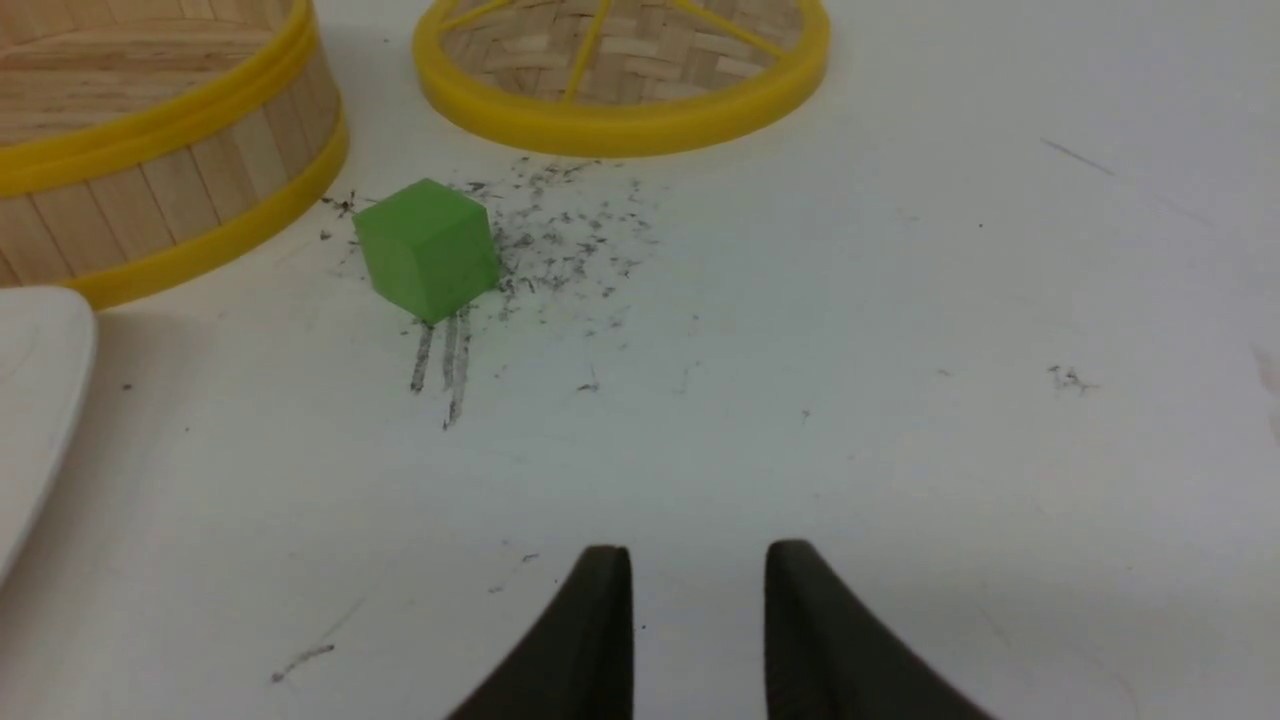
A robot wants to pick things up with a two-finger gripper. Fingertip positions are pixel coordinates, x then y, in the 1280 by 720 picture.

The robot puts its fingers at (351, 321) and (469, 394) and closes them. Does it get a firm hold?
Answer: No

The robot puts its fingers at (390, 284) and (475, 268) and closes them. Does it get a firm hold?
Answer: No

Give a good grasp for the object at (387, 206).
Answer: [[325, 291], [538, 261]]

